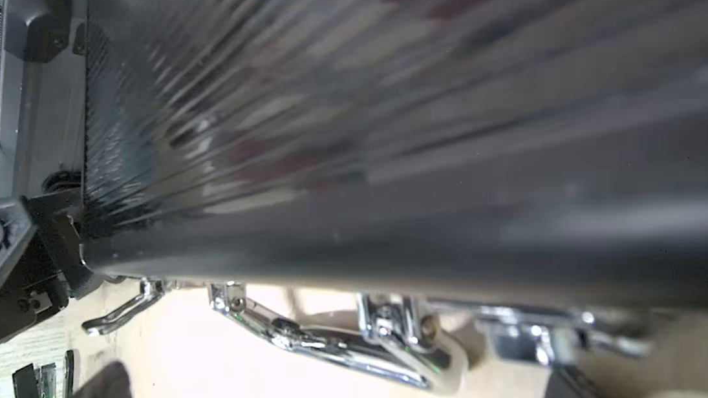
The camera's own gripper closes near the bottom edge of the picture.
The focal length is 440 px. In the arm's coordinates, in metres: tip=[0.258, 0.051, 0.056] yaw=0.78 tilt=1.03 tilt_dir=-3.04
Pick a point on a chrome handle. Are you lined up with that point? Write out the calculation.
Chrome handle: pixel (358, 352)
Spot straight below the gripper: (460, 351)
Error right in the image: about -0.035 m
Error up in the image: about -0.009 m
Image right, in the arm's axes = (cos(yaw), sin(yaw)) = (cos(0.78), sin(0.78)) = (0.711, 0.703)
Image up, in the arm's axes = (-sin(yaw), cos(yaw)) = (-0.703, 0.711)
Move = error right * image right + error up * image up = -0.035 * (0.711, 0.703) + (-0.009) * (-0.703, 0.711) = (-0.019, -0.031) m
Goal = tip + move = (0.258, 0.051) + (-0.019, -0.031) = (0.239, 0.020) m
Distance to move = sqrt((-0.019)^2 + (-0.031)^2) = 0.036 m
Lined up (within 0.02 m)? 0.036 >= 0.02, so no
